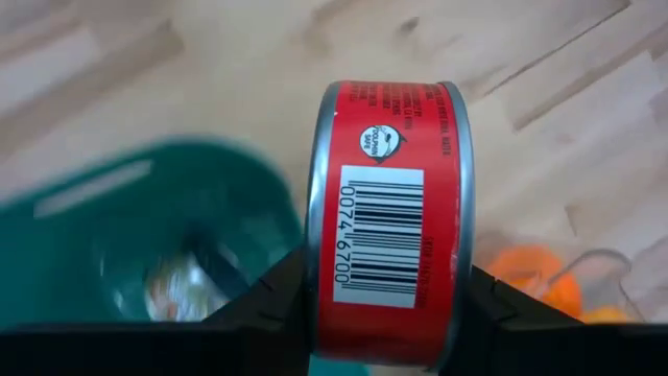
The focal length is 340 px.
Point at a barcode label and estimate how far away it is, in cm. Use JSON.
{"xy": [388, 226], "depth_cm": 6.7}
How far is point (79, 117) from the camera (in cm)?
25.0
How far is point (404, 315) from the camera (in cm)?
7.0
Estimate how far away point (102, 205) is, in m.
0.261
